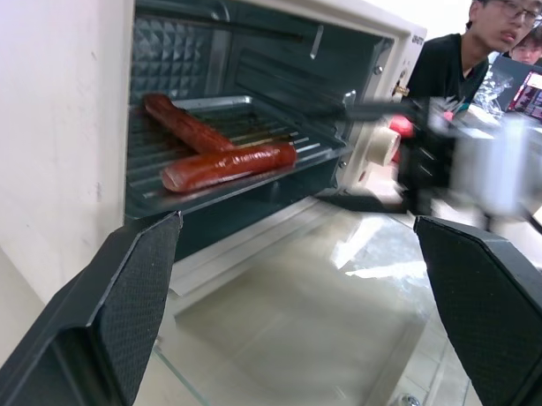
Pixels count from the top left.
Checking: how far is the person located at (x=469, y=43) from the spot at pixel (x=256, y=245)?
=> 103.5 cm.
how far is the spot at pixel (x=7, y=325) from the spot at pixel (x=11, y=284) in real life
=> 3.0 cm.
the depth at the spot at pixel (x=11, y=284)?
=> 21.9 cm.
